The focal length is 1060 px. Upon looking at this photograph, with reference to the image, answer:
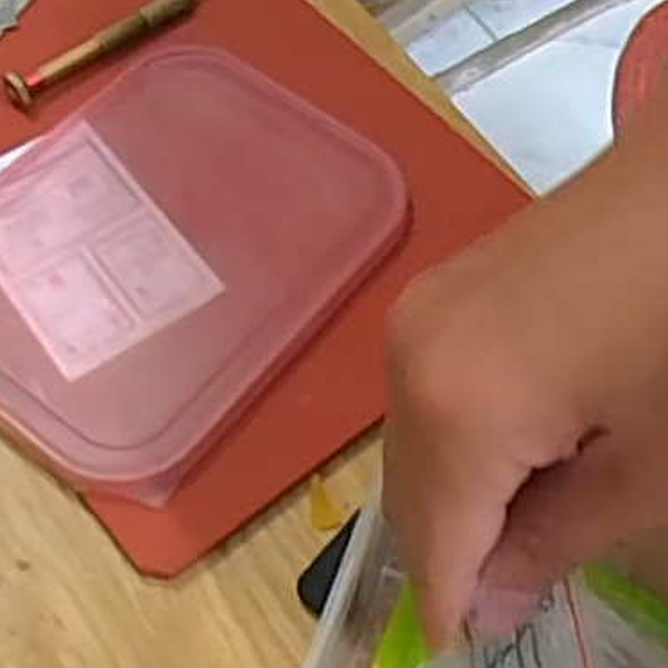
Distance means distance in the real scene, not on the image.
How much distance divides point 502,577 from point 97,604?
0.134m

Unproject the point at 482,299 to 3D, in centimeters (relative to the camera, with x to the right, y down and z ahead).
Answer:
(3.2, -0.7, 23.0)

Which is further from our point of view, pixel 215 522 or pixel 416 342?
pixel 215 522

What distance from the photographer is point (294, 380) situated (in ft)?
1.176

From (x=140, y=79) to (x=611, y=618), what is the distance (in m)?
0.261

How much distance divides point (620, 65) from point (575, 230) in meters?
1.300

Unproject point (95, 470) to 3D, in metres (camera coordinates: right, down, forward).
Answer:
(-0.076, 0.043, 0.332)

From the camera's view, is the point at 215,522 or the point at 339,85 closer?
the point at 215,522

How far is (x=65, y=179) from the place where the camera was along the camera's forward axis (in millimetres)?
390

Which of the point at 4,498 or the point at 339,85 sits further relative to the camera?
the point at 339,85

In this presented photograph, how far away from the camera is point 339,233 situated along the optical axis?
385 millimetres

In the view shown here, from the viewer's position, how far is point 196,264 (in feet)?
1.241

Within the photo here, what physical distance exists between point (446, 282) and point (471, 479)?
0.045 meters

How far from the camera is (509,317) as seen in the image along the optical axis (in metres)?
0.223

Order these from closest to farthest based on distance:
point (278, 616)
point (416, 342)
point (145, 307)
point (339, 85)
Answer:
point (416, 342) → point (278, 616) → point (145, 307) → point (339, 85)

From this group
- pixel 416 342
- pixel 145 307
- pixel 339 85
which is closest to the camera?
pixel 416 342

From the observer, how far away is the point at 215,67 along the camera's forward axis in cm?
42.3

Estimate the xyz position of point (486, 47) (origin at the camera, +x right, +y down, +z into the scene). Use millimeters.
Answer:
(191, -361, 1333)

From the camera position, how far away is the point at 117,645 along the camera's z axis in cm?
31.8

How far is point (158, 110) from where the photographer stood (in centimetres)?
41.0

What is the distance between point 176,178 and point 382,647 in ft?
0.620

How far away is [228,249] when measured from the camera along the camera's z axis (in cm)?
38.3

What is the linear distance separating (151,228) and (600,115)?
3.683 feet
